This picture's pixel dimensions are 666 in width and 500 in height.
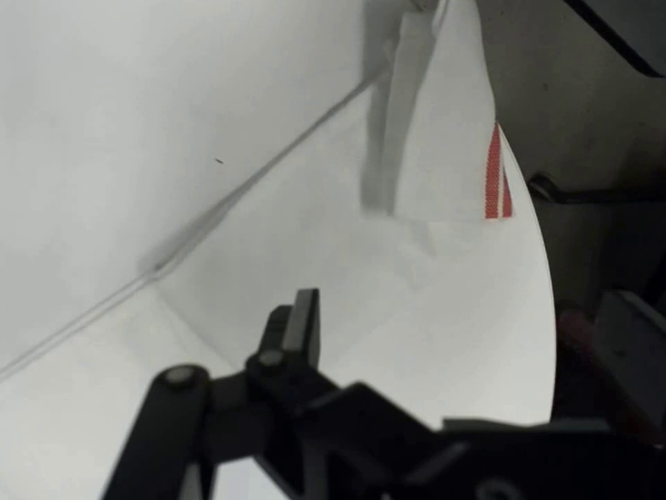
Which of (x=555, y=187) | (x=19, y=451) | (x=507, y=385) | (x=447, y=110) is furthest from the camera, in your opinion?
(x=555, y=187)

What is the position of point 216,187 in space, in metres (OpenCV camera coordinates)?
(-0.073, -0.039, 0.329)

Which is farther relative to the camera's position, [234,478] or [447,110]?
[234,478]

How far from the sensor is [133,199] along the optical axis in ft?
1.055

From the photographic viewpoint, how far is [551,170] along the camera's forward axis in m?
1.176

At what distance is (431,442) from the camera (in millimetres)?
85

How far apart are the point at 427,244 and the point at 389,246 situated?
0.093 feet

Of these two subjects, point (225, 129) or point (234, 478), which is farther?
point (234, 478)

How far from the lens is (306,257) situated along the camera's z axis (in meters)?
0.354

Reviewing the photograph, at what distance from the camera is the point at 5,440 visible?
35.5 centimetres

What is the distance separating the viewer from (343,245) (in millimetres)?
355

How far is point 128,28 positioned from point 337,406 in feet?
0.906

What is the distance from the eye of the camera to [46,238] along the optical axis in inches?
12.57

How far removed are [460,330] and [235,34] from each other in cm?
26.2

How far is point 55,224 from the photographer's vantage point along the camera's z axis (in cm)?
31.8

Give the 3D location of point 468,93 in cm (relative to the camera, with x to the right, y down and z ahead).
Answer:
(8.3, -9.5, 30.6)

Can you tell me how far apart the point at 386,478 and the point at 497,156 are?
0.297 meters

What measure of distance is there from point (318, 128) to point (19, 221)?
0.187 meters

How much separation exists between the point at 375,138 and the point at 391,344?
0.156 m

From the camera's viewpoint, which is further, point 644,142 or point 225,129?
point 644,142

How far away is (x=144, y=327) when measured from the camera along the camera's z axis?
34.9 centimetres

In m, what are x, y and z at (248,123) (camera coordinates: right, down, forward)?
(-0.052, -0.078, 0.320)

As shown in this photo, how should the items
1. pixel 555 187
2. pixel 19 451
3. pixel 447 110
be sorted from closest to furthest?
pixel 447 110 → pixel 19 451 → pixel 555 187
